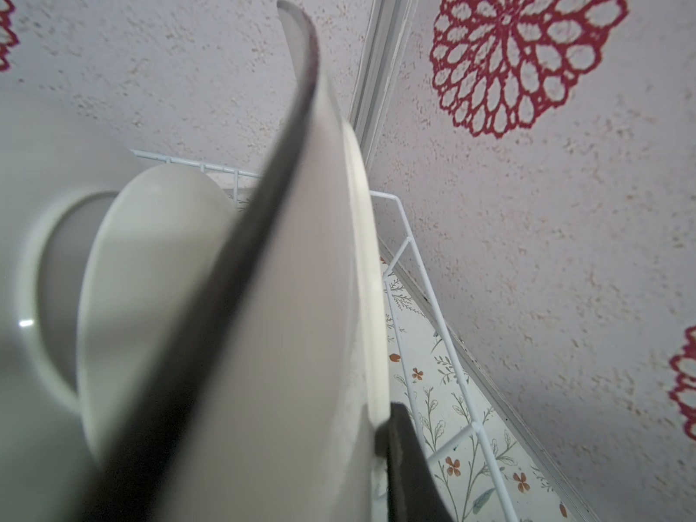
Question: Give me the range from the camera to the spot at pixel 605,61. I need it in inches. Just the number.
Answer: 8.6

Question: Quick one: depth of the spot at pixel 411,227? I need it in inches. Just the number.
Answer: 17.8

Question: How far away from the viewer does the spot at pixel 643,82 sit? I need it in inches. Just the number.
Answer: 7.9

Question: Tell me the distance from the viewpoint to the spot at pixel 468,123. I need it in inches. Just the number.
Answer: 13.2

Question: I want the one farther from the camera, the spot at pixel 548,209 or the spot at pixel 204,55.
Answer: spot at pixel 204,55

